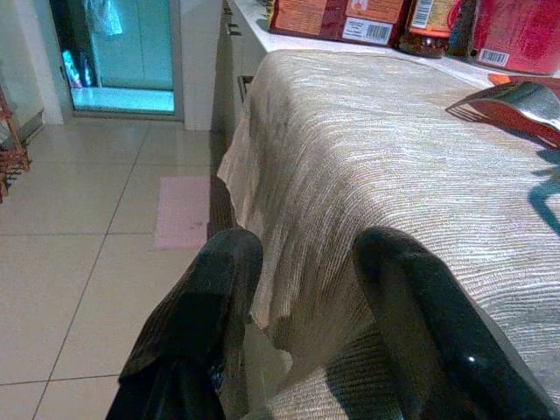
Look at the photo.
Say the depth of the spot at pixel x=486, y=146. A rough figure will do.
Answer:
18 centimetres
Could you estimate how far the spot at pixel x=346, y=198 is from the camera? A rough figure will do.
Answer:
14 centimetres
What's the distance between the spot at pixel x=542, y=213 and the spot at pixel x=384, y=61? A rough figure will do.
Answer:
26 centimetres
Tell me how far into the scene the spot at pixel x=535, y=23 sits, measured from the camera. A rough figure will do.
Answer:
39 centimetres
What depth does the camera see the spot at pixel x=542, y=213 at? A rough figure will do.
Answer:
13 centimetres
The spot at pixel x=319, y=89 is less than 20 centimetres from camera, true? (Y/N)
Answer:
N
